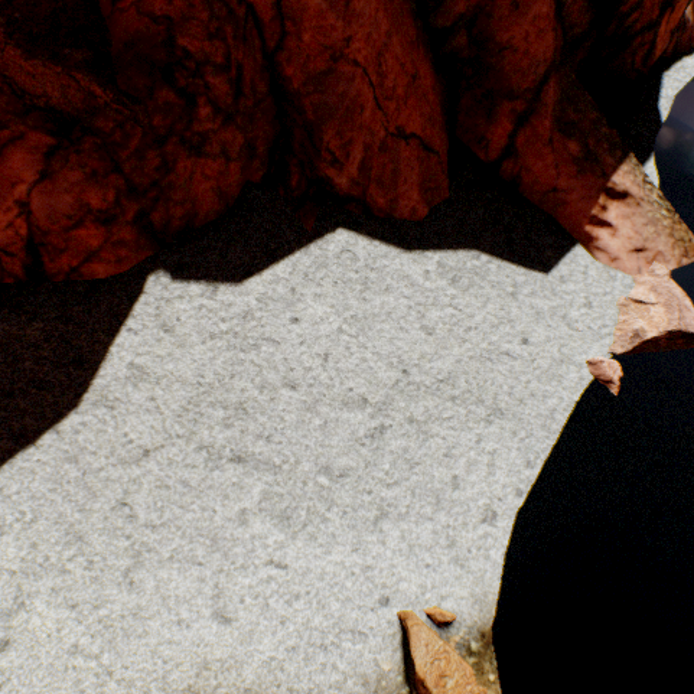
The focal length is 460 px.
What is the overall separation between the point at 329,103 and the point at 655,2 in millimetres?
15184

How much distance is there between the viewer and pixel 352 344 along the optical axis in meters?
8.57

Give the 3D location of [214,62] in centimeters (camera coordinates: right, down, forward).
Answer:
(-232, -495, 810)

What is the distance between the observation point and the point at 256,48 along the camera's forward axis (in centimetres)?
882

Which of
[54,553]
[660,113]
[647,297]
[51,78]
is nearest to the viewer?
[54,553]

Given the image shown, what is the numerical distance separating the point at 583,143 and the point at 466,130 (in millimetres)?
3333

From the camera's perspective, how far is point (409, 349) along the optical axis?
8941mm

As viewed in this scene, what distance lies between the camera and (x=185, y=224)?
850cm

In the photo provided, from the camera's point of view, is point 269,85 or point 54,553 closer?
point 54,553

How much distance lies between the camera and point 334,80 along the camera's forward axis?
9.44 meters

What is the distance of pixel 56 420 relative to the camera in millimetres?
7059

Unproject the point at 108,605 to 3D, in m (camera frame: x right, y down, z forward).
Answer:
(-3.14, 3.41, 5.96)

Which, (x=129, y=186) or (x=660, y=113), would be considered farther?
(x=660, y=113)

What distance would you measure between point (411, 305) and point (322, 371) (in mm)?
2488

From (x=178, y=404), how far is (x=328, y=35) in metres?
7.76

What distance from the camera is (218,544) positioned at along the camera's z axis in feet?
21.6

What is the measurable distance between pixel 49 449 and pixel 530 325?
938 centimetres

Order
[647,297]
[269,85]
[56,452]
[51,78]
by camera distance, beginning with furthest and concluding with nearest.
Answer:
1. [647,297]
2. [269,85]
3. [51,78]
4. [56,452]

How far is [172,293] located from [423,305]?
4.85m

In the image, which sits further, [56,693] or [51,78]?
[51,78]

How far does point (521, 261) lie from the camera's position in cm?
1098

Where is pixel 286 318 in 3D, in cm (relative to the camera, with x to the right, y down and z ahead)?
(-111, -52, 840)

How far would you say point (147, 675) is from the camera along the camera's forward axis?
221 inches
